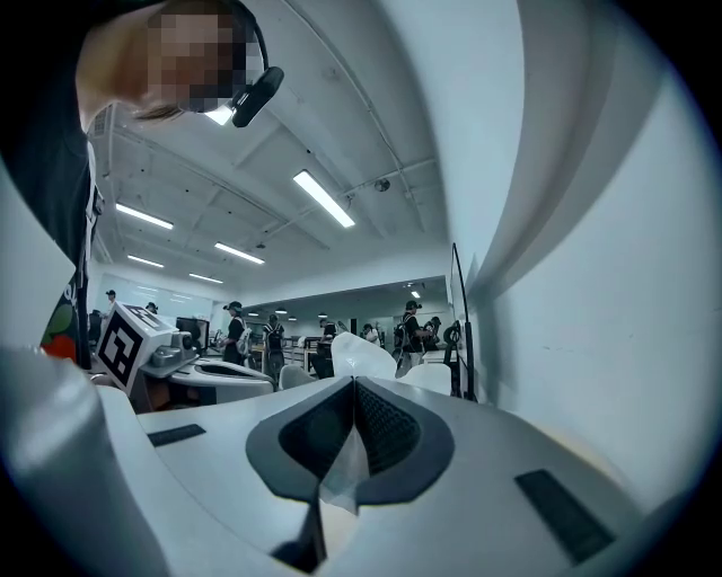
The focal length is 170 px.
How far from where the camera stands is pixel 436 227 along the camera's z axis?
3127 millimetres

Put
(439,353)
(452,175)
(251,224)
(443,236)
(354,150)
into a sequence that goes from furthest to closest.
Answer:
(251,224) > (443,236) > (439,353) > (354,150) > (452,175)

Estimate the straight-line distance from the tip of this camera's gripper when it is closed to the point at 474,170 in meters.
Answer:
0.991

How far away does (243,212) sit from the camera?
3085 millimetres

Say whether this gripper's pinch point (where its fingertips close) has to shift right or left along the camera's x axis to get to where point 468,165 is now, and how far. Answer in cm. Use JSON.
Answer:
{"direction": "right", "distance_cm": 57.9}

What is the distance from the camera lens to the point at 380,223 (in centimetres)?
323.6

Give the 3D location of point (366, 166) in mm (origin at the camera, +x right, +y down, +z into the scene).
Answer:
(109, -1781, 2100)

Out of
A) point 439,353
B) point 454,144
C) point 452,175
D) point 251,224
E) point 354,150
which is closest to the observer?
point 454,144

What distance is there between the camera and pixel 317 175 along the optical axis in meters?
2.328

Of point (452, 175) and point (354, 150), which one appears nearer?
point (452, 175)

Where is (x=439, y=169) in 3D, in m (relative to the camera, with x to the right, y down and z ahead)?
(0.973, -1.464, 1.674)

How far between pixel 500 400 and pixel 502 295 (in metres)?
0.866

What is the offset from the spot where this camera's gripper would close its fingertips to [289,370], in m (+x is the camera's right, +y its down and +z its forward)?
(-0.702, 0.760, 1.482)

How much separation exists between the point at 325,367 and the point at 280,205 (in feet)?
9.525

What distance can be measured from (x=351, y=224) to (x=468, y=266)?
192.4 cm

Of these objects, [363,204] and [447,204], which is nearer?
[447,204]

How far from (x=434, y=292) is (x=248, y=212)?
19.576ft

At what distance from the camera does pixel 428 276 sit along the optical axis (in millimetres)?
3127

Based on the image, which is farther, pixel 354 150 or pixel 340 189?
pixel 340 189

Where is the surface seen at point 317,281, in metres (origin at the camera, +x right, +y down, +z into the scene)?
(-1.067, -0.262, 4.366)

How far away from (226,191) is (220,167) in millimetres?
449

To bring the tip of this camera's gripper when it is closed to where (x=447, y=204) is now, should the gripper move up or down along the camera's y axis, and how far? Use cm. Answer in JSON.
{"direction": "up", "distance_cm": 119.8}

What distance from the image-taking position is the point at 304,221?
10.965 feet

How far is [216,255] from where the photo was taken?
4681 mm

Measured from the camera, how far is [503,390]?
94.8 cm

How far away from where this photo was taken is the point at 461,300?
3.650 ft

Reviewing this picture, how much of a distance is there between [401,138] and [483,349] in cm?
265.3
